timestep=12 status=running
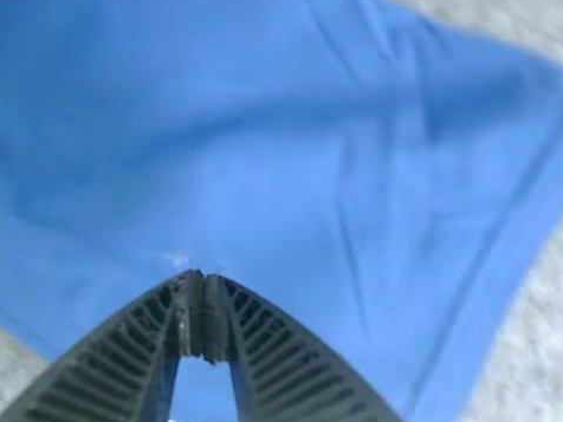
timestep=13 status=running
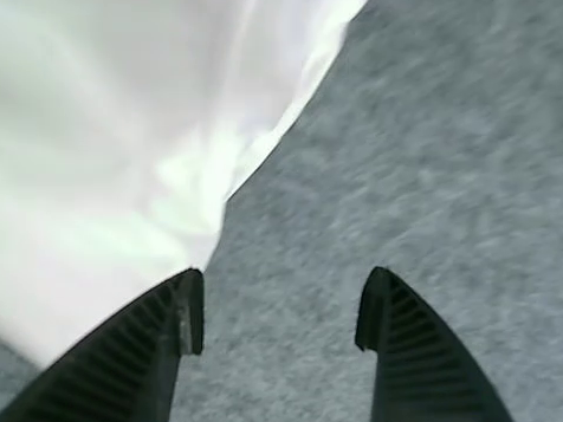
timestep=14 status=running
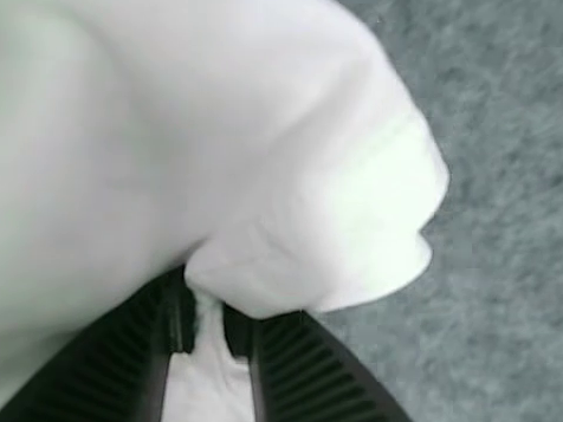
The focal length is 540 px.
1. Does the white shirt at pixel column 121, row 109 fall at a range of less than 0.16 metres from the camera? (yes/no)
yes
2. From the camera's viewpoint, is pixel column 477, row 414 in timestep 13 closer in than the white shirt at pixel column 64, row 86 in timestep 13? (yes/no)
yes
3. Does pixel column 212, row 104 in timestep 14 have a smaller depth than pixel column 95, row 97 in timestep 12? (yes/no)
yes
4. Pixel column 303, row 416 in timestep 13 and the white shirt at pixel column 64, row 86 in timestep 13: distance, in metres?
0.148
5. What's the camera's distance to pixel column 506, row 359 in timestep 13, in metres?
0.213
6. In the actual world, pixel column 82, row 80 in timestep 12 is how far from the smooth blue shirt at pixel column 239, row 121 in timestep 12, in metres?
0.059
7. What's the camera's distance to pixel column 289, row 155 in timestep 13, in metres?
0.181
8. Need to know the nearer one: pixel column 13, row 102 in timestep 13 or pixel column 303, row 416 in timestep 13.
pixel column 13, row 102 in timestep 13
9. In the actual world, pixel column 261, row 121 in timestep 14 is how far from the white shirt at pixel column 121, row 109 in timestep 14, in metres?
0.034
